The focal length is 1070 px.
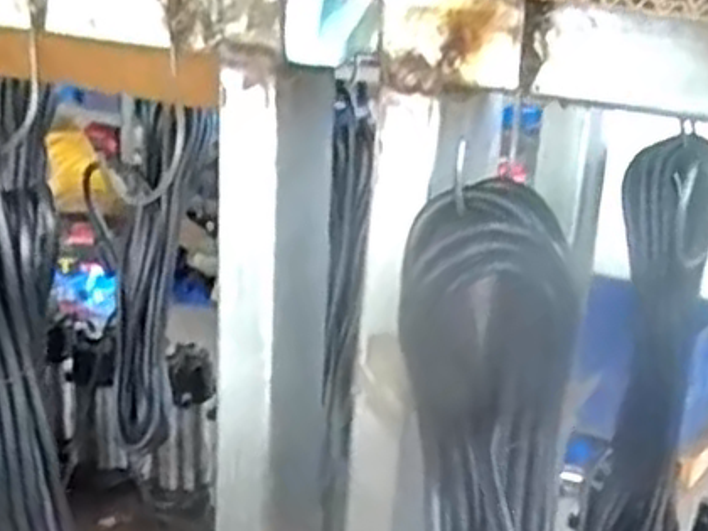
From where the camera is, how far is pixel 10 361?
1.967 ft

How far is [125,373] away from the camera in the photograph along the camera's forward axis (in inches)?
40.48

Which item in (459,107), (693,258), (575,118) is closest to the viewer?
(459,107)

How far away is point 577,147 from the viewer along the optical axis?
72.7 cm

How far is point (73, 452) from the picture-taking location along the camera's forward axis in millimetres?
1550

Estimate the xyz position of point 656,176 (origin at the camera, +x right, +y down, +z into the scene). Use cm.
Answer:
(22.2, -6.6, 77.7)

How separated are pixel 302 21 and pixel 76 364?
42.09 inches

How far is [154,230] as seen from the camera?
0.992 meters

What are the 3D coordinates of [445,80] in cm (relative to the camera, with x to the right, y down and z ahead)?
(4.4, -8.8, 50.7)

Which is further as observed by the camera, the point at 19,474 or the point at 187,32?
the point at 19,474

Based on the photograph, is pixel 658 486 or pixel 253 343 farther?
pixel 658 486

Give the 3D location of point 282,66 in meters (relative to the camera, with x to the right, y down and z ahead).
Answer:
(-0.035, -0.097, 0.525)

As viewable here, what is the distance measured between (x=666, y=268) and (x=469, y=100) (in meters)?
0.331

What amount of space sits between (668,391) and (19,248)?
49.7cm

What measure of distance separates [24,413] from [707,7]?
0.490 m

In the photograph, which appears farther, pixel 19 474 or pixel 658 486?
pixel 658 486

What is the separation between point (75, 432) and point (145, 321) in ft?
1.980

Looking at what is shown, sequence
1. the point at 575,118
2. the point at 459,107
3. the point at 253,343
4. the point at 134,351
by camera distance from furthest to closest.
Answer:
the point at 134,351, the point at 575,118, the point at 253,343, the point at 459,107

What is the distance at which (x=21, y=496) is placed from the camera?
62.7 centimetres

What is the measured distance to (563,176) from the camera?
2.421 feet

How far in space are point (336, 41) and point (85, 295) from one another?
108.1 cm

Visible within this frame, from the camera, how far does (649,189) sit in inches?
30.85

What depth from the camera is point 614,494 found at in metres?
0.835
